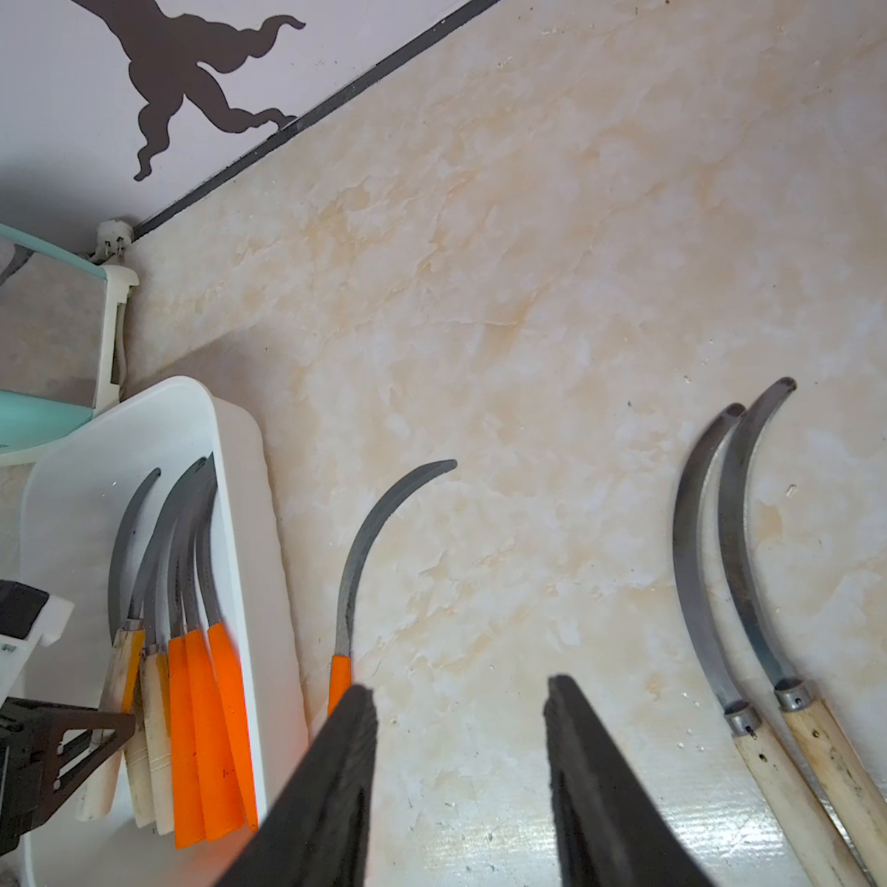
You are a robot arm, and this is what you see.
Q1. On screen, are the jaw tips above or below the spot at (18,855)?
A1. Above

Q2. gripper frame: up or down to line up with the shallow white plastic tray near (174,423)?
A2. Down

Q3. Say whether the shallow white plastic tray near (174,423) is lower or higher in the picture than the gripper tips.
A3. Higher

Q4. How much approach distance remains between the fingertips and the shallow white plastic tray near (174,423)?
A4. ~340 millimetres

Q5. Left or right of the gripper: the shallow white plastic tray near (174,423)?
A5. Left

